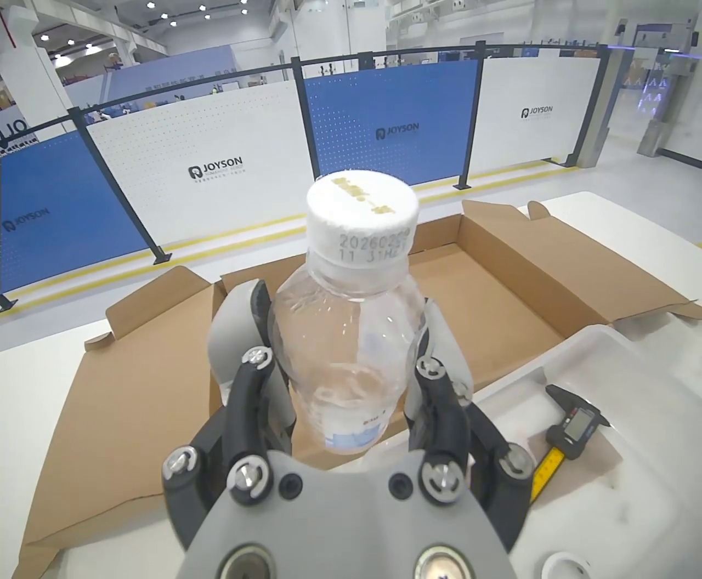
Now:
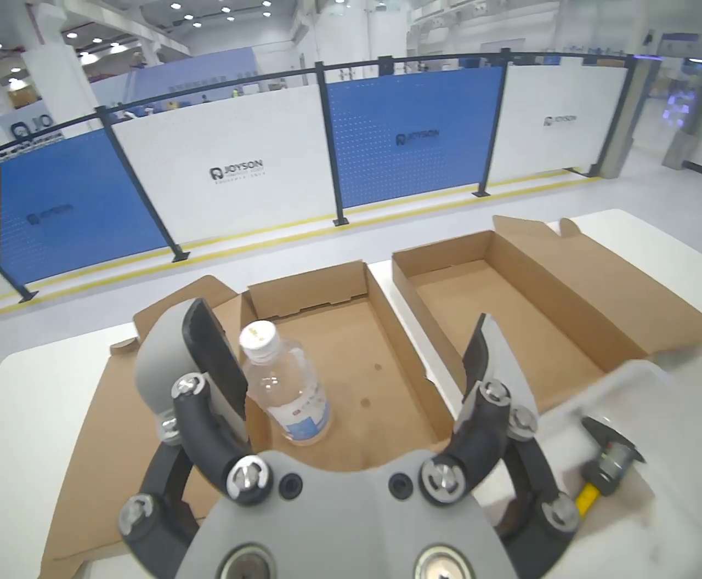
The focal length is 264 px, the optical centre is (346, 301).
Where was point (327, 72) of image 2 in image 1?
[305, 67]
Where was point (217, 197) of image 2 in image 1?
[197, 196]
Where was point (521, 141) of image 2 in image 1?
[500, 134]
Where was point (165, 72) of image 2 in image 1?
[142, 72]
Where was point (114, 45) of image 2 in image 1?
[88, 46]
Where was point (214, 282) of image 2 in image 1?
[185, 272]
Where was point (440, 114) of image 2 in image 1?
[419, 108]
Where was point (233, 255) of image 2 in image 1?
[217, 254]
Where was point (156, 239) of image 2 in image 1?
[136, 241]
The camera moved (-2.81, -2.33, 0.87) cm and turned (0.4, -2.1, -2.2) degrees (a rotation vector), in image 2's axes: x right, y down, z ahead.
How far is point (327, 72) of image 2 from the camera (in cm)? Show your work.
Same point in image 1: (305, 67)
Lens distortion: too large to triangulate
Depth by eye ≈ 184.8 cm
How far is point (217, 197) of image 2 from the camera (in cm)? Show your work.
Same point in image 1: (197, 196)
Lens distortion: small
With the camera's turn undone = (197, 196) rotated by (-0.4, 2.1, 2.2) degrees = (214, 195)
Parallax in x = 214 − 217 = -3 px, too small to triangulate
Depth by eye ≈ 213.5 cm
